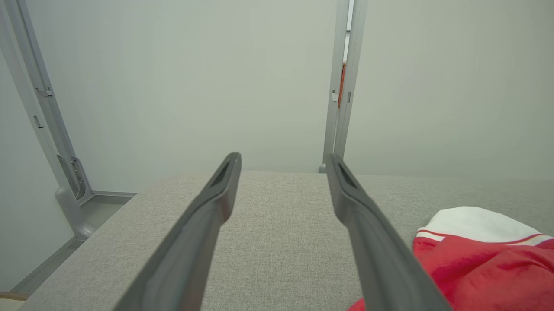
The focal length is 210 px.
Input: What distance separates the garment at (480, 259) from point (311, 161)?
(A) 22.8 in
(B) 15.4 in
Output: A
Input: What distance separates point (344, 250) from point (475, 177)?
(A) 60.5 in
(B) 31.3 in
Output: B
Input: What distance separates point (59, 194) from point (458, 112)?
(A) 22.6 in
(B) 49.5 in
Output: B
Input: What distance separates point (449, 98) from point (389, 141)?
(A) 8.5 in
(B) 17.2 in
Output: A
